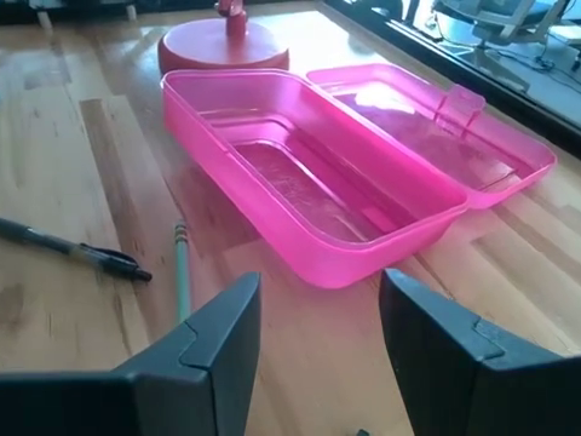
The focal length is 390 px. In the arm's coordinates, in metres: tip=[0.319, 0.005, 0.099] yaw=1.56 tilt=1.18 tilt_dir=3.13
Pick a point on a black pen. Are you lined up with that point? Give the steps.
Black pen: at (111, 260)
Going straight down, the gripper lands at: (303, 426)
Error right in the picture ~ -0.111 m
Error up in the picture ~ 0.086 m
Picture right, in the arm's axes = (cos(yaw), sin(yaw)) = (cos(1.56), sin(1.56)) = (0.011, 1.000)
Picture up, in the arm's axes = (-sin(yaw), cos(yaw)) = (-1.000, 0.011)
Move = error right * picture right + error up * picture up = -0.111 * (0.011, 1.000) + 0.086 * (-1.000, 0.011) = (-0.087, -0.110) m
Target = tip + move = (0.319, 0.005) + (-0.087, -0.110) = (0.232, -0.105) m
Distance to move = sqrt((-0.087)**2 + (-0.110)**2) = 0.140 m
Lined up (within 0.02 m)? 0.140 >= 0.02, so no
